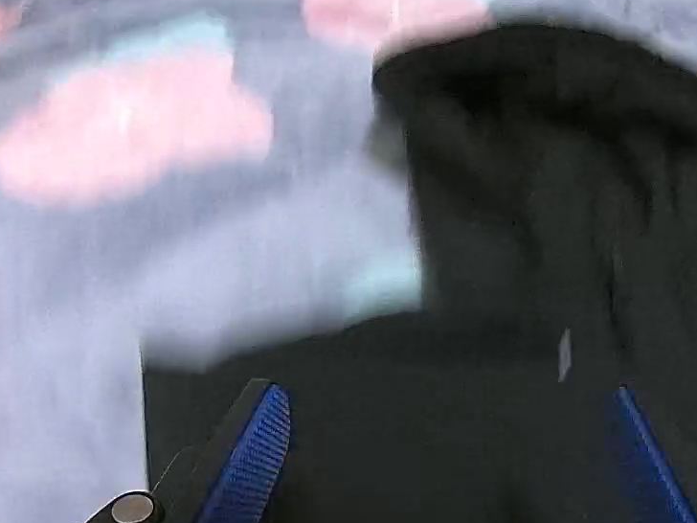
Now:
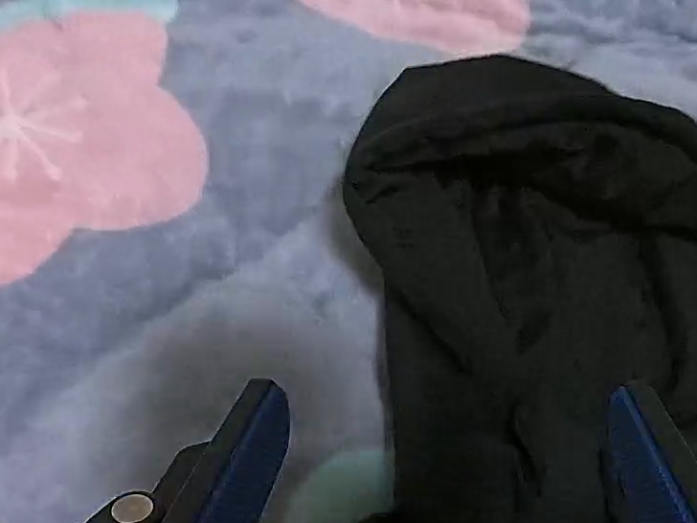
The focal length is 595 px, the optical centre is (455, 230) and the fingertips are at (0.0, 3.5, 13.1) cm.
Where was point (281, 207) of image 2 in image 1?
[330, 143]
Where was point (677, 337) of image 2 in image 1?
[644, 188]
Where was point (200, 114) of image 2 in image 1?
[263, 98]
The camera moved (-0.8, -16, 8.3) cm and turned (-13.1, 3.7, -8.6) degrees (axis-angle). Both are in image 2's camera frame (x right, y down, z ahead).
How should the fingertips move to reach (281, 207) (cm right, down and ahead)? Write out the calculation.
Same point in image 1: (330, 143)
Lens distortion: small
With the camera's turn undone = (330, 143) rotated by (13.1, -3.7, 8.6) degrees = (306, -28)
Parallax in y = -28 - 207 = -235 px
Pixels from centre = -28 - 230 = -258 px
Depth = (focal length * move down - pixels from centre * move ahead) / parallax = (595 * (-16) - (-258) * 8.3) / (-235) = (-9520 - (-2141.4)) / (-235) = -7378.6 / (-235) = 31.4 cm
Right of the camera ~ -9.4 cm
Down from the camera ~ -1.2 cm
From the fingertips = (right, down, depth) - fingertips = (-9.4, -1.2, 31.4) - (0.0, 3.5, 13.1) = (-9.4, -4.7, 18.3) cm
Between the fingers? no
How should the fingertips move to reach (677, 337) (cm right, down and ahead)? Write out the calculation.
Same point in image 1: (644, 188)
Lens distortion: significant, but it mostly cancels in the depth
With the camera's turn undone = (644, 188) rotated by (13.1, -3.7, 8.6) degrees = (623, 76)
Parallax in y = 76 - 337 = -261 px
Pixels from centre = 76 - 230 = -154 px
Depth = (focal length * move down - pixels from centre * move ahead) / parallax = (595 * (-16) - (-154) * 8.3) / (-261) = (-9520 - (-1278.2)) / (-261) = -8241.8 / (-261) = 31.6 cm
Right of the camera ~ 12.5 cm
Down from the camera ~ 6.1 cm
From the fingertips = (right, down, depth) - fingertips = (12.5, 6.1, 31.6) - (0.0, 3.5, 13.1) = (12.5, 2.6, 18.5) cm
Between the fingers? no
